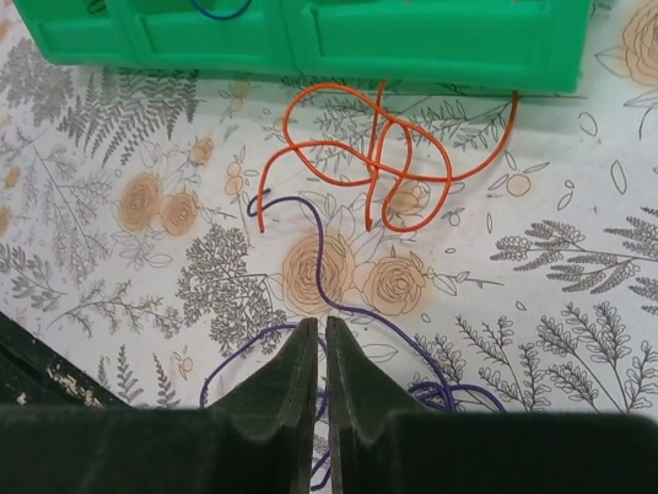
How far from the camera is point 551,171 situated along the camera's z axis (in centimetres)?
18.9

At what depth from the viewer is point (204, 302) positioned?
0.863ft

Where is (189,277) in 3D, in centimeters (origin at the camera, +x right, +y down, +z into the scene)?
(-7.9, 1.7, 27.3)

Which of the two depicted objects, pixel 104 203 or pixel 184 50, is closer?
pixel 184 50

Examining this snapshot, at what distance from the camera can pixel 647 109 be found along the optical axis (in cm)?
17.8

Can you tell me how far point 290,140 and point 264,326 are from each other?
0.098 meters

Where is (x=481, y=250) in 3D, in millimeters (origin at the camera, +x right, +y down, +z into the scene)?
(62, 1, 195)

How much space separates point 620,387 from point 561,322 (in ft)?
0.092

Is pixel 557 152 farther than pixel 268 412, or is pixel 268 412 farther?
pixel 557 152

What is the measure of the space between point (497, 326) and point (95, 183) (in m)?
0.289

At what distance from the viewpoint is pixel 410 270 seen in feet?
0.684

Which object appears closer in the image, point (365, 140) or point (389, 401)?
point (389, 401)

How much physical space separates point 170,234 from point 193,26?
4.55 inches

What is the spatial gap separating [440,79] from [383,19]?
0.032 metres

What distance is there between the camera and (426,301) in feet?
0.661

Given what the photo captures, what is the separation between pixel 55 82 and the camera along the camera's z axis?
1.332 ft

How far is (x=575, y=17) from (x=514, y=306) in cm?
9.9

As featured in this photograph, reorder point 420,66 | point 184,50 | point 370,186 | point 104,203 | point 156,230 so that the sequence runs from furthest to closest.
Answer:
point 104,203
point 156,230
point 184,50
point 370,186
point 420,66

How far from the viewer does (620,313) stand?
6.53 inches

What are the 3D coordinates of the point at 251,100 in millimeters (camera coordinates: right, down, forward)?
(-45, -85, 282)

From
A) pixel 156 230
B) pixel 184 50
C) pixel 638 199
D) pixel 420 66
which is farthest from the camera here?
pixel 156 230

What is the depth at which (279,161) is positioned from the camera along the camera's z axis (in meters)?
0.261

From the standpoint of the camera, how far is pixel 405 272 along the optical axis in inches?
8.24
